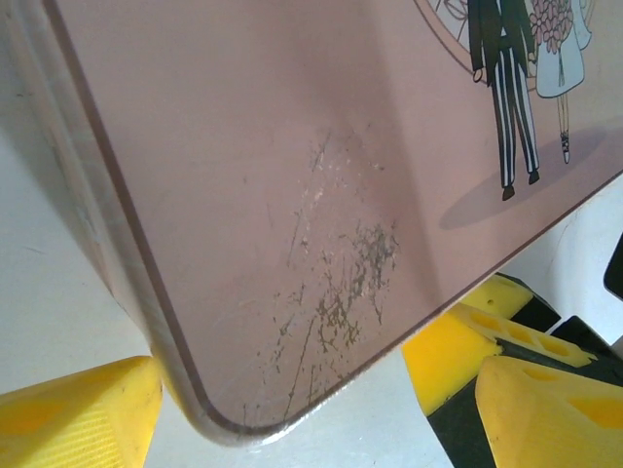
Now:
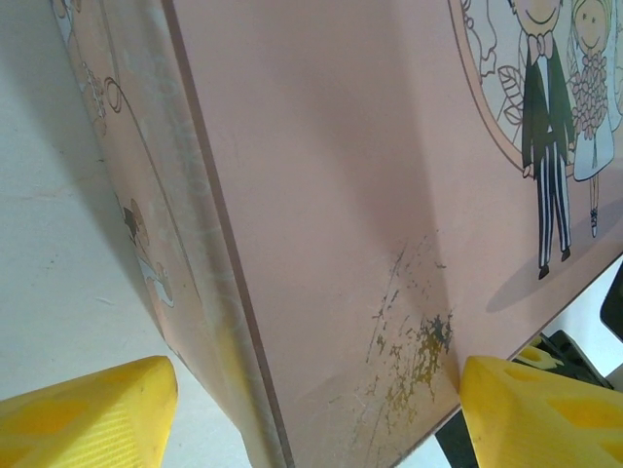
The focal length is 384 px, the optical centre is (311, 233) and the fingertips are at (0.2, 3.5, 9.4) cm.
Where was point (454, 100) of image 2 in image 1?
out of view
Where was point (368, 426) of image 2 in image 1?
[296, 341]
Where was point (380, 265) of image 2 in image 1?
[298, 155]
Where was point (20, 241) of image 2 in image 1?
out of view
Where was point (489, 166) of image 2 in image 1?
[431, 57]
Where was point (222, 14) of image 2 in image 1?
out of view
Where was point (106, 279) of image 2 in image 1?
[35, 224]
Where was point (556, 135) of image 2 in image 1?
[511, 40]
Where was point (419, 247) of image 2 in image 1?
[346, 140]
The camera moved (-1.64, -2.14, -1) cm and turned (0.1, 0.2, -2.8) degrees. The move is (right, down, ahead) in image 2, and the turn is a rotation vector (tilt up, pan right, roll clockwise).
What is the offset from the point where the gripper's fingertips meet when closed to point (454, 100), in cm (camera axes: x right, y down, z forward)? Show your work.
Same point in image 1: out of view, so can't triangulate
Depth ≈ 8.7 cm
Right of the camera = (x - centre x) · depth / focal length = (454 - 311) · 8.7 / 384 = 3.2 cm
Down from the camera = (y - centre y) · depth / focal length = (100 - 233) · 8.7 / 384 = -3.0 cm
Offset = (right, down, depth) - fingertips = (3.2, -3.0, 8.7) - (0.2, 3.5, 9.4) = (3.0, -6.5, -0.7) cm
Between the fingers? no
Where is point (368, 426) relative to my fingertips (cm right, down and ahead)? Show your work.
Same point in image 1: (296, 341)
Lens distortion: small
With the camera's turn undone = (296, 341) rotated by (-0.1, -0.2, 2.8) degrees = (289, 341)
Shift in y = 341 - 426 = -85 px
Pixels from centre = 341 - 233 = 108 px
Depth = (focal length · move down - pixels from centre · move ahead) / shift = (384 · (-2.14) - 108 · (-1)) / (-85) = (-821.76 - (-108)) / (-85) = -713.76 / (-85) = 8.4 cm
Right of the camera = (x - centre x) · depth / focal length = (368 - 311) · 8.4 / 384 = 1.2 cm
Down from the camera = (y - centre y) · depth / focal length = (426 - 233) · 8.4 / 384 = 4.2 cm
Offset = (right, down, depth) - fingertips = (1.2, 4.2, 8.4) - (0.2, 3.5, 9.4) = (1.0, 0.7, -1.0) cm
Between the fingers? yes
